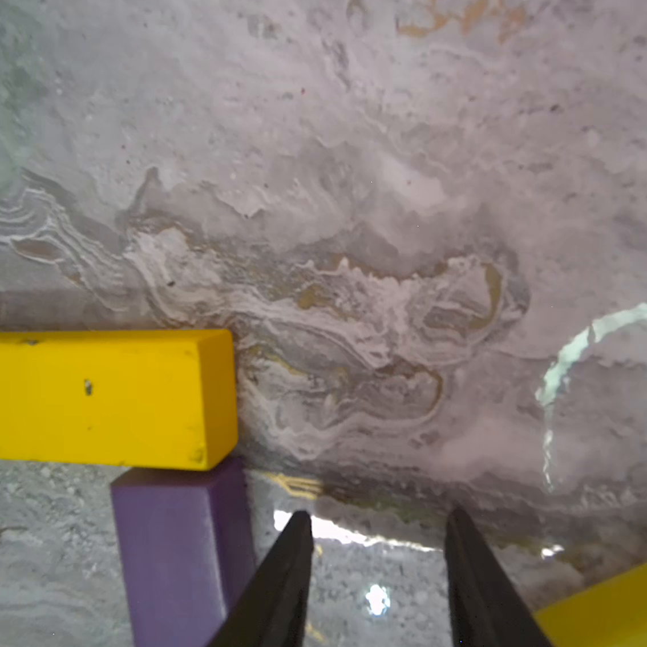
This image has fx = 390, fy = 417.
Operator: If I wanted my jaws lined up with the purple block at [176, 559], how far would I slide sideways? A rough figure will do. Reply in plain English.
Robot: 2 inches left to line up with the purple block at [176, 559].
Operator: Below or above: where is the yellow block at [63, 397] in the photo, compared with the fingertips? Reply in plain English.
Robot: The yellow block at [63, 397] appears above the fingertips in the photo.
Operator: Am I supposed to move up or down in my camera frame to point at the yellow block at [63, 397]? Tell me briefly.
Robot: Up, toward the yellow block at [63, 397].
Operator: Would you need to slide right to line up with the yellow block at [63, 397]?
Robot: nope
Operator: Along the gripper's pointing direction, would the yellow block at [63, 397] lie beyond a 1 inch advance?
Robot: nope
